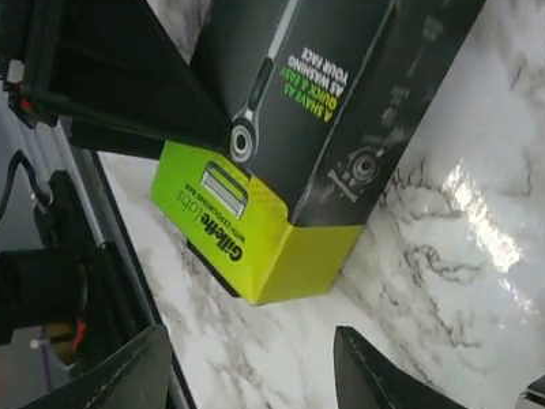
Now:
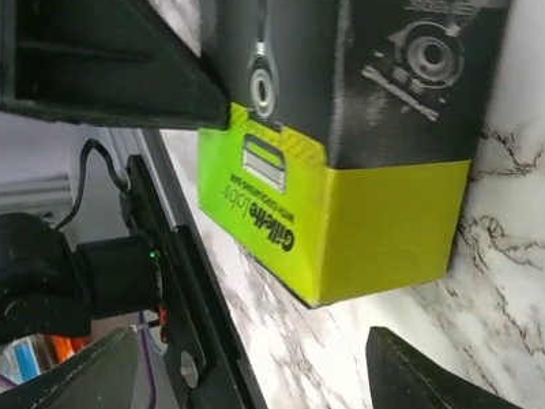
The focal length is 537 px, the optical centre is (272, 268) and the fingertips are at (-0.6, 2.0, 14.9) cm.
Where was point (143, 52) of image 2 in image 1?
[165, 75]
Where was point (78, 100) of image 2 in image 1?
[100, 103]
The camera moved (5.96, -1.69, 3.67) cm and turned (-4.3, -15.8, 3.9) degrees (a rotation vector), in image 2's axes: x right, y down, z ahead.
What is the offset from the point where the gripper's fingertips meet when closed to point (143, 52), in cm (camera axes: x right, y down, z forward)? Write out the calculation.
Same point in image 1: (165, 75)
Lens distortion: small
Corrected for the turn = (165, 75) rotated by (4.3, 15.8, -3.9) degrees = (299, 35)
Parallax in x = 299 - 143 = 156 px
Pixels from centre = 299 - 272 = 27 px
Depth = (focal length · move right - pixels from centre · move ahead) / parallax = (537 · 5.96 - 27 · 3.67) / 156 = (3200.52 - 99.09) / 156 = 3101.43 / 156 = 19.9 cm
Right of the camera = (x - centre x) · depth / focal length = (143 - 272) · 19.9 / 537 = -4.8 cm
Down from the camera = (y - centre y) · depth / focal length = (52 - 268) · 19.9 / 537 = -8.0 cm
Offset = (right, down, depth) - fingertips = (-4.8, -8.0, 19.9) - (-0.6, 2.0, 14.9) = (-4.2, -10.0, 5.0) cm
If I closed now, would that point be between the fingertips? no
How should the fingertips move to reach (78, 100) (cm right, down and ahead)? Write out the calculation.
Same point in image 1: (100, 103)
Lens distortion: small
Corrected for the turn = (100, 103) rotated by (4.3, 15.8, -3.9) degrees = (240, 74)
Parallax in x = 240 - 78 = 162 px
Pixels from centre = 240 - 272 = -32 px
Depth = (focal length · move right - pixels from centre · move ahead) / parallax = (537 · 5.96 - (-32) · 3.67) / 162 = (3200.52 - (-117.44)) / 162 = 3317.96 / 162 = 20.5 cm
Right of the camera = (x - centre x) · depth / focal length = (78 - 272) · 20.5 / 537 = -7.4 cm
Down from the camera = (y - centre y) · depth / focal length = (100 - 268) · 20.5 / 537 = -6.4 cm
Offset = (right, down, depth) - fingertips = (-7.4, -6.4, 20.5) - (-0.6, 2.0, 14.9) = (-6.8, -8.4, 5.6) cm
If I closed now, would that point be between the fingertips? no
